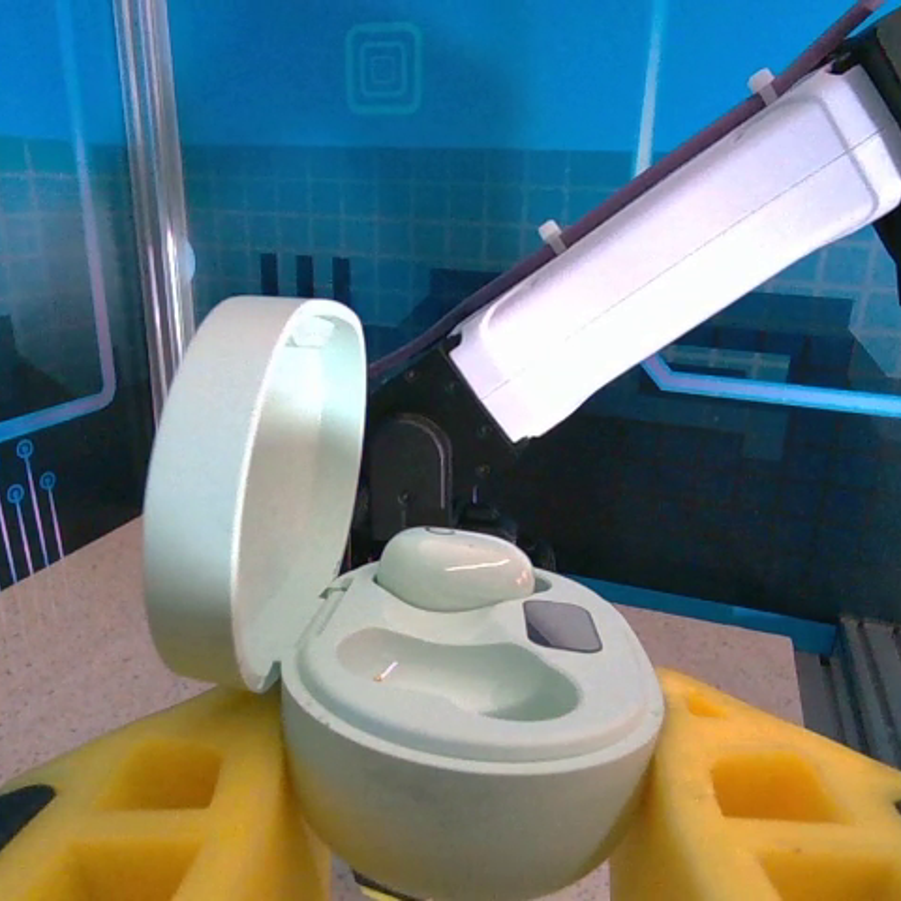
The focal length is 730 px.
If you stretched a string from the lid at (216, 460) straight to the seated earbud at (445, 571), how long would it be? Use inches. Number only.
1.6

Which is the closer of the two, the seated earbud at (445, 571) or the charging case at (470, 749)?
charging case

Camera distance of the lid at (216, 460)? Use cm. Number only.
5.5

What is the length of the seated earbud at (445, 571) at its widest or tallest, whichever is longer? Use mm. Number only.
20

